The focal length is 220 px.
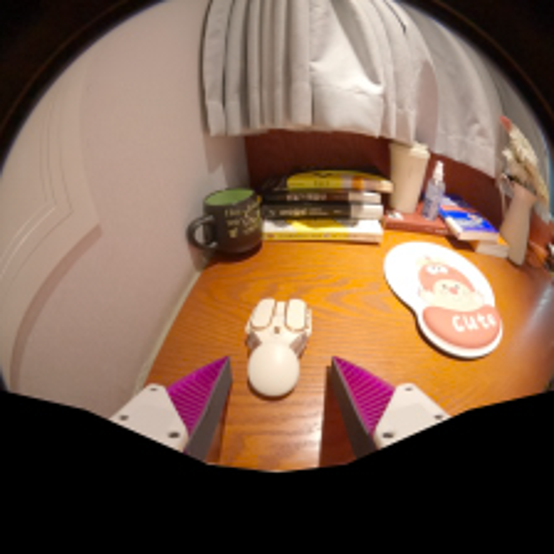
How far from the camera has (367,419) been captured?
74mm

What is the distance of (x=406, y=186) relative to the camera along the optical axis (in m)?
0.361

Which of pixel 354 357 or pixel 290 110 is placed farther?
pixel 290 110

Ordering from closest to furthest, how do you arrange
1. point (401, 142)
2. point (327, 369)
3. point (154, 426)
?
point (154, 426), point (327, 369), point (401, 142)

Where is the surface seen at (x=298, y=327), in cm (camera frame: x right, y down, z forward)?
(2.0, 4.9, 20.2)

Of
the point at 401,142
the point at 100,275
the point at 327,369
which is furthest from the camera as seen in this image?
the point at 401,142

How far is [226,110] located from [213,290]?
320mm

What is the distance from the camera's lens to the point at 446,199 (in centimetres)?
41.4

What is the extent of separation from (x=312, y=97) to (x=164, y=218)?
10.43 inches

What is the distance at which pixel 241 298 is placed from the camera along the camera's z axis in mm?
284

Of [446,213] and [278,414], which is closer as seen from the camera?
[278,414]

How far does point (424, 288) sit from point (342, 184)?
0.235 metres

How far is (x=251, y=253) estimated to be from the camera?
360mm

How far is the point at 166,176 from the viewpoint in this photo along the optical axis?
0.741ft

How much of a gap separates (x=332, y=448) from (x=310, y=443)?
20 mm

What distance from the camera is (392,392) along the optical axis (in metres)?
0.091

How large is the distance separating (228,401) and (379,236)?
33.4 centimetres

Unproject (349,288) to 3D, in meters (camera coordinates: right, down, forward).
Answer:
(0.098, 0.016, 0.281)

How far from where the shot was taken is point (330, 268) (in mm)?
315

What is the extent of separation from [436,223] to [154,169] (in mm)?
517

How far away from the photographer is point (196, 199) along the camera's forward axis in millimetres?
306

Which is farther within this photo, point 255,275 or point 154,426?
point 255,275

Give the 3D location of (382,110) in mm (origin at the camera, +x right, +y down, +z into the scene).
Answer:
(150, -239, 209)
